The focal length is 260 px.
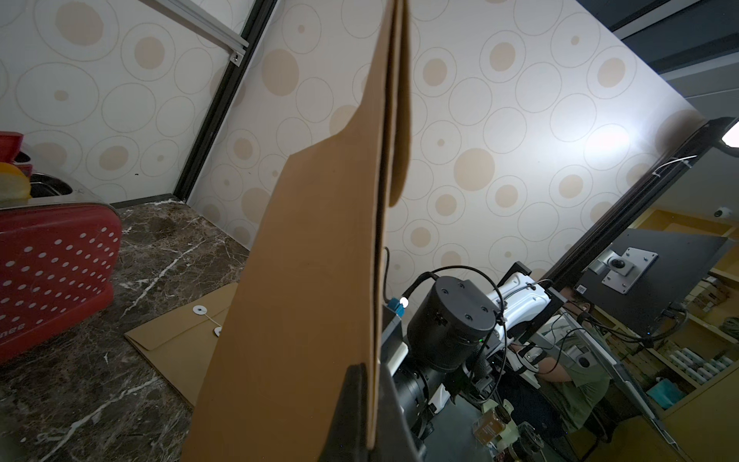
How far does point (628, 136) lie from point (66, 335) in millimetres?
1154

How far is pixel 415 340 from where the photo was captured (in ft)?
0.781

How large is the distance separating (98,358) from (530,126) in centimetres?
94.2

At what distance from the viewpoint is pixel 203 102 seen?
2.238 feet

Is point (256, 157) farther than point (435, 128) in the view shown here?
Yes

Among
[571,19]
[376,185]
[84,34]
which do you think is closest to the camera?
[376,185]

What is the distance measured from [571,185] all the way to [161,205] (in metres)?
1.077

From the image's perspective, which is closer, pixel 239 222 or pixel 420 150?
pixel 420 150

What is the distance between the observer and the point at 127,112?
528 millimetres

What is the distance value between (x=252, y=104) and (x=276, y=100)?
0.234ft

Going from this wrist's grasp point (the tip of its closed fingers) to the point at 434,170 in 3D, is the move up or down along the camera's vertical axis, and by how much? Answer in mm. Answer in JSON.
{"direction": "up", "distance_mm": 205}

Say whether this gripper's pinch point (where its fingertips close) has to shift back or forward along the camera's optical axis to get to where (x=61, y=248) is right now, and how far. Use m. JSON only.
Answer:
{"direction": "forward", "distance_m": 0.197}

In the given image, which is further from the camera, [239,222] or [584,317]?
[239,222]

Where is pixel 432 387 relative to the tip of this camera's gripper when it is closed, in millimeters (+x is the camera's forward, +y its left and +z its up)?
(140, -60, -83)

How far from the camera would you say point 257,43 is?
26.69 inches

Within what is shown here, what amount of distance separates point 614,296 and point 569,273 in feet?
0.341

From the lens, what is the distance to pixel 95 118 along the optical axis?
482 millimetres

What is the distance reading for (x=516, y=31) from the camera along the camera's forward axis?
2.001ft

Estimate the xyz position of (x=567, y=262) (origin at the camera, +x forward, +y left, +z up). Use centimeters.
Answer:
(70.6, -54.9, -8.0)

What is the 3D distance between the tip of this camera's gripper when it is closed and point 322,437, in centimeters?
2.4

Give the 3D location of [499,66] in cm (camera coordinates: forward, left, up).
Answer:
(63.1, -32.5, 37.7)

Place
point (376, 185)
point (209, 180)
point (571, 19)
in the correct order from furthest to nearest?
point (209, 180) → point (571, 19) → point (376, 185)

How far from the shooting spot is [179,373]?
0.405 meters

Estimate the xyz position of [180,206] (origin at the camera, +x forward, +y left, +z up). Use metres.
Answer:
(0.719, 0.517, 0.063)

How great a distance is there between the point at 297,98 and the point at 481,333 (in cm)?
70.8

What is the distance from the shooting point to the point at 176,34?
1.705 feet

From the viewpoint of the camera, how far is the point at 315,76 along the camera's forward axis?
27.07 inches
